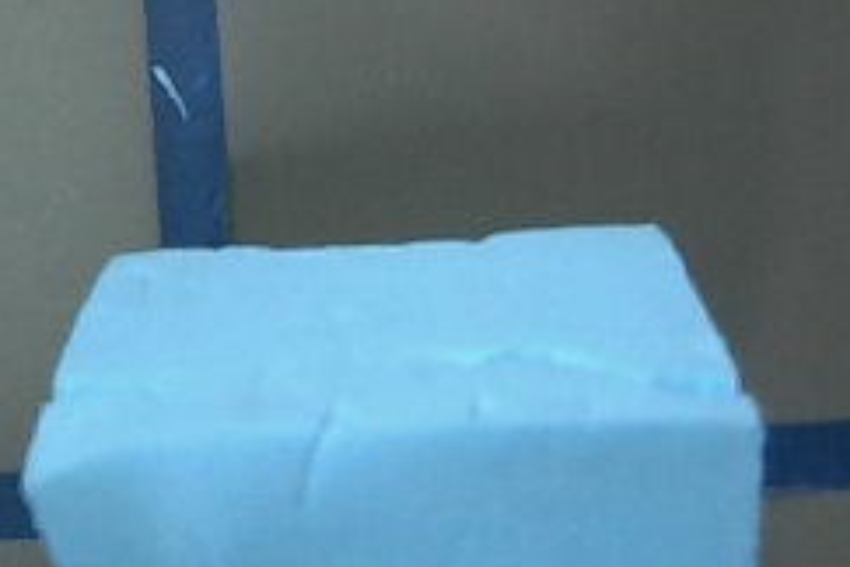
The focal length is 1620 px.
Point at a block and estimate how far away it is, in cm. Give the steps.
Position in the image: (404, 505)
Edge pixels: (50, 554), (753, 554)
Size in the image = 753 - 50 = 703 px
Real size ≈ 5.6 cm
Distance = focal length · real size / size in the image = 1620 · 5.6 / 703 = 12.9 cm
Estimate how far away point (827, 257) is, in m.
0.222
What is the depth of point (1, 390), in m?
0.225
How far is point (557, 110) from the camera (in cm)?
22.1
